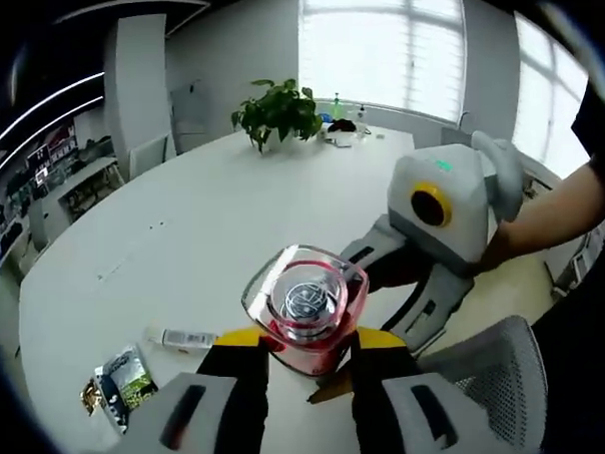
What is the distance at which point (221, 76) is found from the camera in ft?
7.246

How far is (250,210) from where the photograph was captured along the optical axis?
0.515m

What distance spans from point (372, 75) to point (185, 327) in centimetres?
240.8

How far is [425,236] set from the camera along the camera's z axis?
11.8 centimetres

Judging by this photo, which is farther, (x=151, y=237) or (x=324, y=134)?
(x=324, y=134)

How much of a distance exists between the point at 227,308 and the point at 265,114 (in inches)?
28.44

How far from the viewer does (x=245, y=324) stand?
0.277 m

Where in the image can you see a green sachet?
(120, 378)

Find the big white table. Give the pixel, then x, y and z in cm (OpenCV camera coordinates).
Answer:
(182, 243), at (-26.8, 3.4, 41.8)

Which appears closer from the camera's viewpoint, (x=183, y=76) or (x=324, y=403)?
(x=324, y=403)

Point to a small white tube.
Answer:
(187, 339)

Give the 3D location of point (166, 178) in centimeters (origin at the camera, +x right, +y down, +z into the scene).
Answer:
(-56.7, -20.3, 73.6)

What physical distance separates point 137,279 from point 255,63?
8.868 ft

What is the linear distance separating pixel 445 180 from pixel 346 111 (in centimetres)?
164.9

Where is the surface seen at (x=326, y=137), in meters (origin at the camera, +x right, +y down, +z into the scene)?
(0.128, -0.492, 1.089)

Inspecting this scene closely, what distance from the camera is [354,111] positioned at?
143.8cm

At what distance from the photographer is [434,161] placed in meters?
0.094

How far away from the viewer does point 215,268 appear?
36.4 centimetres

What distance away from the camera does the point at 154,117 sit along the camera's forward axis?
2016 millimetres

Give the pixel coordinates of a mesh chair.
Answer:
[483,378]

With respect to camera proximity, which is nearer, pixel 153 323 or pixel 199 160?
pixel 153 323
